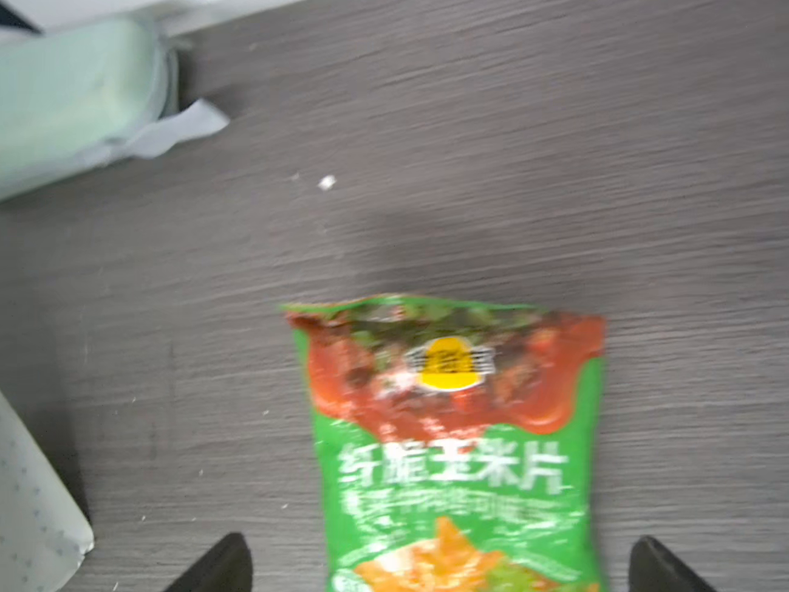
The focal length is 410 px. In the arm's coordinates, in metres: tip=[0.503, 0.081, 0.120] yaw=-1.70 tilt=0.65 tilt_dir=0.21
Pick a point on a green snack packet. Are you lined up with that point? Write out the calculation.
Green snack packet: at (455, 460)
Spot straight below the gripper: (477, 484)
Error right in the image: about -0.008 m
Error up in the image: about 0.008 m
Image right, in the arm's axes = (cos(yaw), sin(yaw)) = (cos(-1.70), sin(-1.70)) = (-0.129, -0.992)
Image up, in the arm's axes = (-sin(yaw), cos(yaw)) = (0.992, -0.129)
Move = error right * image right + error up * image up = -0.008 * (-0.129, -0.992) + 0.008 * (0.992, -0.129) = (0.009, 0.007) m
Goal = tip + move = (0.503, 0.081) + (0.009, 0.007) = (0.512, 0.088) m
Distance to move = sqrt(0.009^2 + 0.007^2) = 0.011 m
Lined up (within 0.02 m)? 0.011 < 0.02, so yes
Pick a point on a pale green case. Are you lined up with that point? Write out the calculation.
Pale green case: at (19, 106)
Spot straight below the gripper: (477, 484)
Error right in the image: about -0.249 m
Error up in the image: about 0.181 m
Image right, in the arm's axes = (cos(yaw), sin(yaw)) = (cos(-1.70), sin(-1.70)) = (-0.129, -0.992)
Image up, in the arm's axes = (-sin(yaw), cos(yaw)) = (0.992, -0.129)
Move = error right * image right + error up * image up = -0.249 * (-0.129, -0.992) + 0.181 * (0.992, -0.129) = (0.212, 0.224) m
Goal = tip + move = (0.503, 0.081) + (0.212, 0.224) = (0.715, 0.305) m
Distance to move = sqrt(0.212^2 + 0.224^2) = 0.308 m
Lined up (within 0.02 m)? 0.308 >= 0.02, so no
